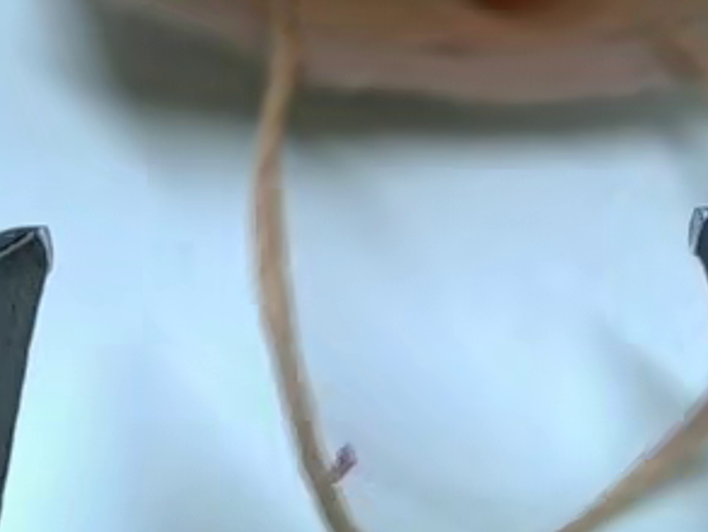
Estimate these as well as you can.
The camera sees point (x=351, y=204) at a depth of 17.2 centimetres.
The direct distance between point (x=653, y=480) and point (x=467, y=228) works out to 5.1 centimetres.
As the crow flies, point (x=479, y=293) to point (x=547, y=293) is 1.1 centimetres.
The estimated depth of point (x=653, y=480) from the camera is 14.3 centimetres.
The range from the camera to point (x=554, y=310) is 16.0 centimetres.
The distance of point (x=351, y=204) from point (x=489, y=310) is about 3.1 centimetres.
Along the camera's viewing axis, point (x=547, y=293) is 16.2 centimetres out.
